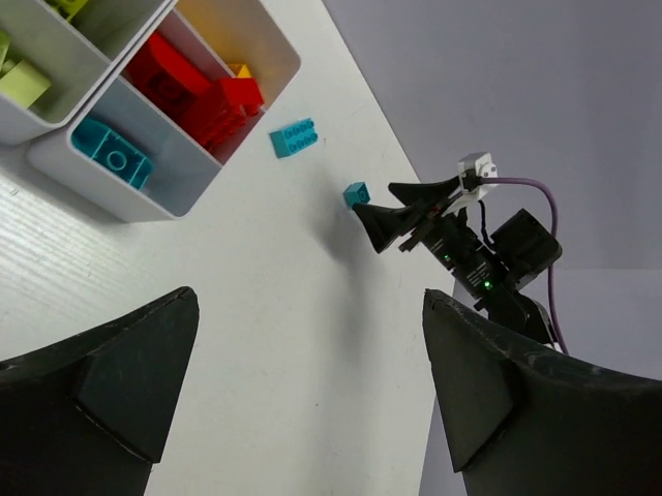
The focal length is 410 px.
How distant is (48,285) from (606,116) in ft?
2.39

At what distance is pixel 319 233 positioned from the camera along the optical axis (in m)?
0.56

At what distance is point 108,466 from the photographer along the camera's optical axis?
0.09m

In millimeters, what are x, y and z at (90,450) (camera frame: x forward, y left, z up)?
(83, 48, -41)

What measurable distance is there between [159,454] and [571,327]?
0.97 m

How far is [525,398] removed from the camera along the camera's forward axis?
7.3cm

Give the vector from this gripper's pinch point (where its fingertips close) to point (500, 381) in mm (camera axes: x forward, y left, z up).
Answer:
(-66, -42, -10)

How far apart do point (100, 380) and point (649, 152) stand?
31.42 inches

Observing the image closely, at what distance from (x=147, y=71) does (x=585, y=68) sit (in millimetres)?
567

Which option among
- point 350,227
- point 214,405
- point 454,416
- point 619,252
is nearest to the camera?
point 454,416

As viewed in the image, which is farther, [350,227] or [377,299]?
[377,299]

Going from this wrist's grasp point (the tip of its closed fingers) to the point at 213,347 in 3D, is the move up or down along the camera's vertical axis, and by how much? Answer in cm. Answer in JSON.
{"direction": "down", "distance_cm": 8.0}

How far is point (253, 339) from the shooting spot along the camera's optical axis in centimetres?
45.5

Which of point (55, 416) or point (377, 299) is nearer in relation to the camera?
point (55, 416)

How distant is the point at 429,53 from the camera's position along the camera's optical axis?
0.60 m

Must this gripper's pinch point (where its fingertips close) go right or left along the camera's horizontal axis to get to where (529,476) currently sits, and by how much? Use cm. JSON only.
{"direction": "right", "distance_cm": 4.3}

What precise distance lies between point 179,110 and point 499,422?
28.8 centimetres

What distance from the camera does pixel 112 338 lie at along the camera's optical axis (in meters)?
0.09

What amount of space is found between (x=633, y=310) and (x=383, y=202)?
0.60m

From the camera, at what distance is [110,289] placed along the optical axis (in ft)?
1.07

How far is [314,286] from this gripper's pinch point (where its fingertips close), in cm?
39.9

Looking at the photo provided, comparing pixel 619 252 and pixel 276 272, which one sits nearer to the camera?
pixel 276 272

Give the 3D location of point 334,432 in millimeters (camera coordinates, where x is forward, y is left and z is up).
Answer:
(577, -16, -258)

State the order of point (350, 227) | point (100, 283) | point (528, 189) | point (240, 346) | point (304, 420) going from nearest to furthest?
point (100, 283) < point (240, 346) < point (304, 420) < point (350, 227) < point (528, 189)

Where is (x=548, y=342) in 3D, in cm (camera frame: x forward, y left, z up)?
(44.4, -24.9, -10.0)

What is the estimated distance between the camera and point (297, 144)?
0.49 m

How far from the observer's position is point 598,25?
498 mm
